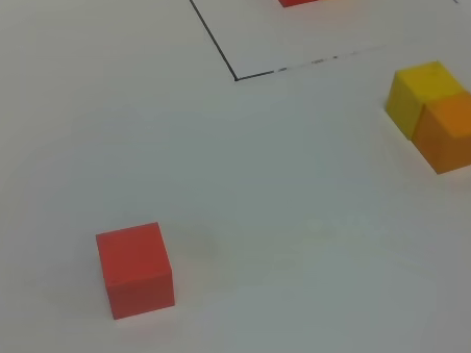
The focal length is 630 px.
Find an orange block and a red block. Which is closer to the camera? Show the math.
Orange block: at (455, 129), depth ≈ 45.7 cm
Red block: at (133, 253), depth ≈ 38.7 cm
Compare the depths: 38.7 < 45.7
Closer to the camera: red block
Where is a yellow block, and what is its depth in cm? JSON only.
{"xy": [427, 82], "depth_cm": 48.5}
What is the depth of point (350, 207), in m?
0.465
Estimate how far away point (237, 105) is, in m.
0.526
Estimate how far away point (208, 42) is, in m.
0.575
